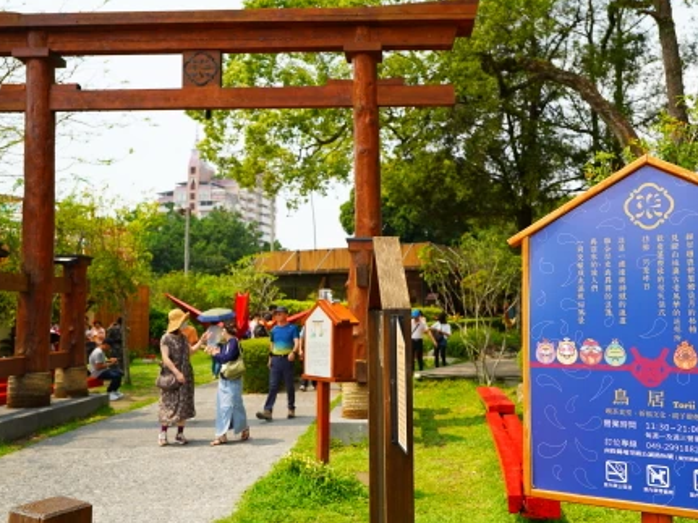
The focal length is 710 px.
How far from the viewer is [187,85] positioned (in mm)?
10428

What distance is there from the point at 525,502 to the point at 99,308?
64.3ft

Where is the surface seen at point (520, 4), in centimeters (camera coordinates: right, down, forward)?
(404, -605, 1640)

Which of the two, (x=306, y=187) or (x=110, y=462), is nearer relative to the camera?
(x=110, y=462)

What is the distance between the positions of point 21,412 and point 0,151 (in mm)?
4410

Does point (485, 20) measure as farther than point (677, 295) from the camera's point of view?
Yes

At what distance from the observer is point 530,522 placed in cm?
514

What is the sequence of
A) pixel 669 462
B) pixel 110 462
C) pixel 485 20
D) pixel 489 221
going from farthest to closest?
pixel 489 221
pixel 485 20
pixel 110 462
pixel 669 462

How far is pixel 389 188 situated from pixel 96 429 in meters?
11.5

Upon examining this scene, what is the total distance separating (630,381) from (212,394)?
12603 millimetres

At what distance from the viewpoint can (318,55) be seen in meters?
17.7

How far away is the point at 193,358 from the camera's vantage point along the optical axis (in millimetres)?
22848

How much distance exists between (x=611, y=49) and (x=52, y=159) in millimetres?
16525

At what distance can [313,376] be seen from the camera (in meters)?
7.41

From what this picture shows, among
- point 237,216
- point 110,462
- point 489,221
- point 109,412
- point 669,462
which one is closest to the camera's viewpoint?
point 669,462

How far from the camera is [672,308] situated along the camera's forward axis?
8.98 feet

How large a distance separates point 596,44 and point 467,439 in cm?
1627

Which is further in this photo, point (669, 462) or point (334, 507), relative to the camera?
point (334, 507)

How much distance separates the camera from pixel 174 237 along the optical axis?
201ft

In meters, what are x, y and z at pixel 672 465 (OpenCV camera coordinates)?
(1.26, 0.79, 2.67)

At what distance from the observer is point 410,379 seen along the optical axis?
327 cm

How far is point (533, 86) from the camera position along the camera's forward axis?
19931 millimetres

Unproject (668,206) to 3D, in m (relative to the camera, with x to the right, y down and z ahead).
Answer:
(1.30, -0.22, 2.80)
